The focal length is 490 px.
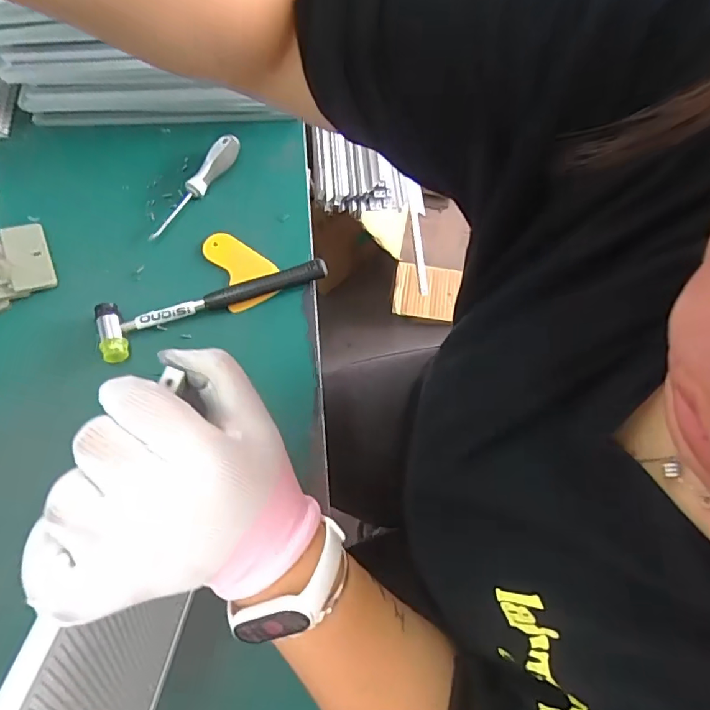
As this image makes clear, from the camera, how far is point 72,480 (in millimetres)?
205

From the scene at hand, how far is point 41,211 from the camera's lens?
0.573 meters

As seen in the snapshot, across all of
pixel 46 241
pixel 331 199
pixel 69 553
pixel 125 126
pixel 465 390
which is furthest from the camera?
pixel 331 199

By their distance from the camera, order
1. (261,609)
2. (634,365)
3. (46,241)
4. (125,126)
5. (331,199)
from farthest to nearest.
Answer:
(331,199) → (125,126) → (46,241) → (261,609) → (634,365)

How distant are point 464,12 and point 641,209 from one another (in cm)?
11.5

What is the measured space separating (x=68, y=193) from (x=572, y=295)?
23.11 inches

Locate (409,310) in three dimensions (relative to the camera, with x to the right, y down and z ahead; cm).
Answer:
(10.3, -8.4, 93.1)

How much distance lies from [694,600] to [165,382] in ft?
0.798

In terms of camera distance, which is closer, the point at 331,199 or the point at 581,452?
the point at 581,452

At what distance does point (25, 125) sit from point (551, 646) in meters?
0.753

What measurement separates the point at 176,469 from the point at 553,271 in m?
0.205

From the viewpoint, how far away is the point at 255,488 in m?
0.241

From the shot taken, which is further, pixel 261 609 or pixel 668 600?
pixel 261 609

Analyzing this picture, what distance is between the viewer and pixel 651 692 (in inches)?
7.80

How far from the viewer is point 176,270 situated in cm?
55.4

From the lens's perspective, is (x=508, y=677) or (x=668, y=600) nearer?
(x=668, y=600)

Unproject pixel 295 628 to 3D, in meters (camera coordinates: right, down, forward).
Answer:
(-0.031, 0.141, 0.254)

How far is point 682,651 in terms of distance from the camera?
19.1cm

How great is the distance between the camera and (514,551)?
0.857ft

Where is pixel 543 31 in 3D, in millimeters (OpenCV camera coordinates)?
(78, -134, 204)

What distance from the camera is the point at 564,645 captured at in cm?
23.5

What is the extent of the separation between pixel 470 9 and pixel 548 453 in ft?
0.694

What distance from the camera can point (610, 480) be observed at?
22.8 cm
